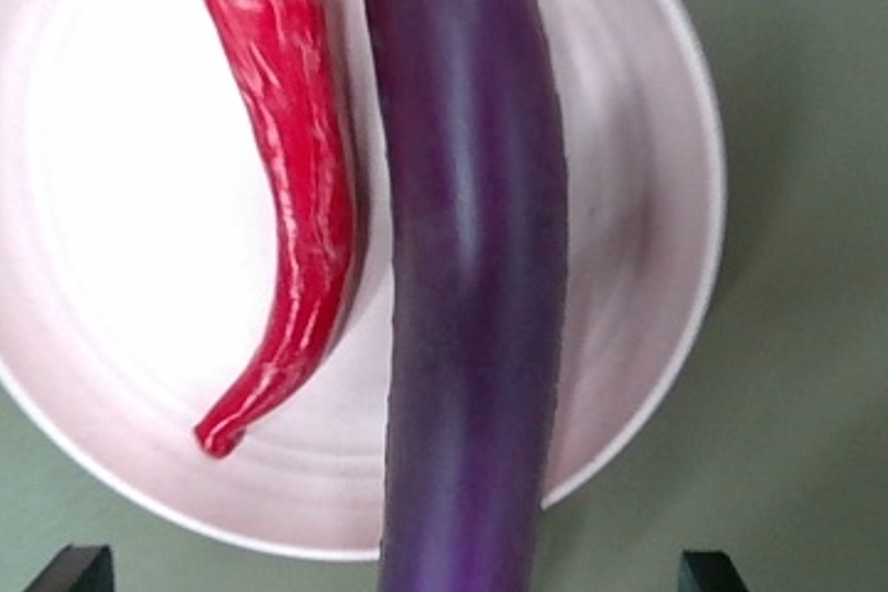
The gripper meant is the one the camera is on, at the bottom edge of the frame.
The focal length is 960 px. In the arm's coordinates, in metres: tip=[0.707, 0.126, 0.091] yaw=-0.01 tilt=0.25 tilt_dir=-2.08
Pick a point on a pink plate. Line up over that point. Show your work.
Pink plate: at (62, 173)
Going straight down, the gripper lands at: (441, 421)
Offset right in the picture ≈ -0.107 m
Offset up in the picture ≈ 0.043 m
Picture right, in the arm's axes = (cos(yaw), sin(yaw)) = (cos(-0.01), sin(-0.01)) = (1.000, -0.010)
Picture up, in the arm's axes = (-sin(yaw), cos(yaw)) = (0.010, 1.000)
Move = offset right × picture right + offset up × picture up = -0.107 × (1.000, -0.010) + 0.043 × (0.010, 1.000) = (-0.107, 0.044) m
Target = tip + move = (0.707, 0.126) + (-0.107, 0.044) = (0.600, 0.170) m
Length of the move = √((-0.107)² + 0.044²) = 0.116 m
Lined up already (within 0.02 m)? 0.116 ≥ 0.02, so no
